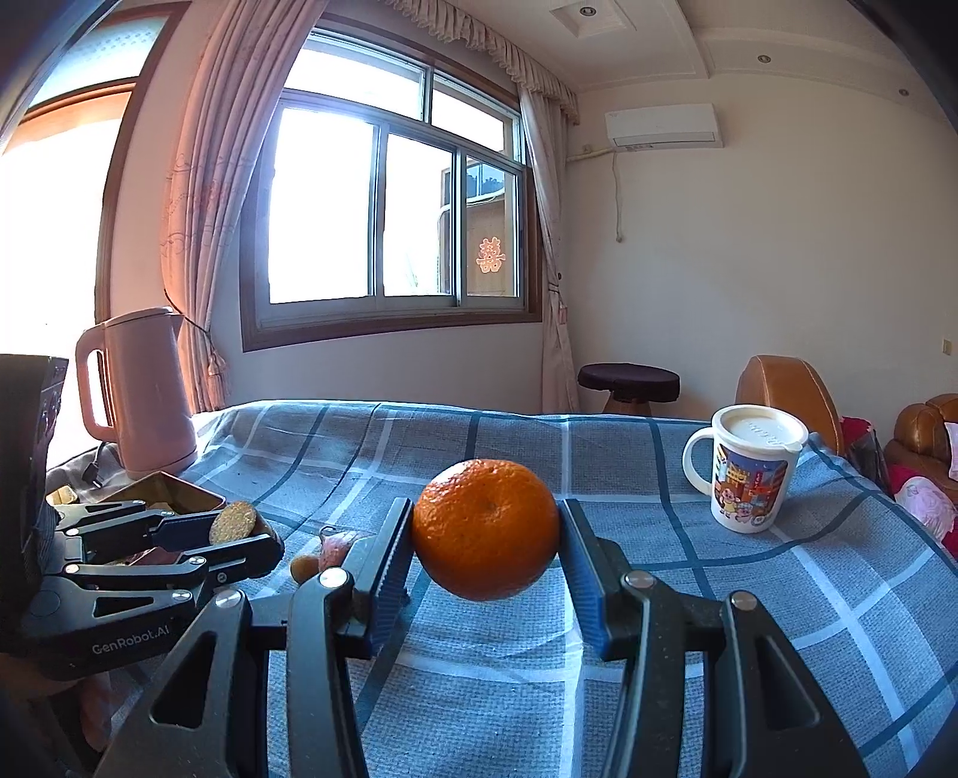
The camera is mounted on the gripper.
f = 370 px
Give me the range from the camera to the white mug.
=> 9.7 in
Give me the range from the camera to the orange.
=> 3.9 in
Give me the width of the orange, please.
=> 1.7 in
